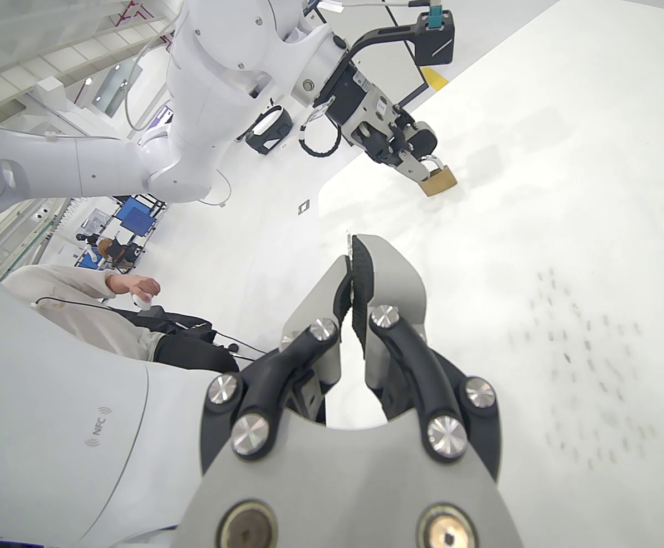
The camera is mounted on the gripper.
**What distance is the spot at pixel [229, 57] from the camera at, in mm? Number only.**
225

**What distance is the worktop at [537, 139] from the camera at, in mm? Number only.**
286

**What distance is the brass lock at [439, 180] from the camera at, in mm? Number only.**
342

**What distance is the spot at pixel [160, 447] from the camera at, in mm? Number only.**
307

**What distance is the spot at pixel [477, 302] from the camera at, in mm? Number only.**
255

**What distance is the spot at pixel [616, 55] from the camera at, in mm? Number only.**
256

